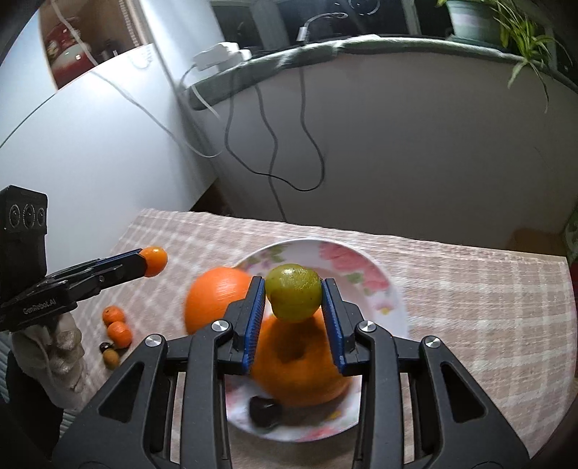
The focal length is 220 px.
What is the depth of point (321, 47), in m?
0.31
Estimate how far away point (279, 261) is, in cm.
21.6
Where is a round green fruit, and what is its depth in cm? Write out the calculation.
Location: (293, 298)
Edge pixels: (293, 263), (293, 323)
Span in the image = 323 - 263 = 60 px
True span: about 3.3 cm
Depth = focal length * true span / span in the image = 220 * 3.3 / 60 = 12.1 cm
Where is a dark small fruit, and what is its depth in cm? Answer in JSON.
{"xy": [266, 411], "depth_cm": 10.8}
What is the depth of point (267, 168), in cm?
58.2
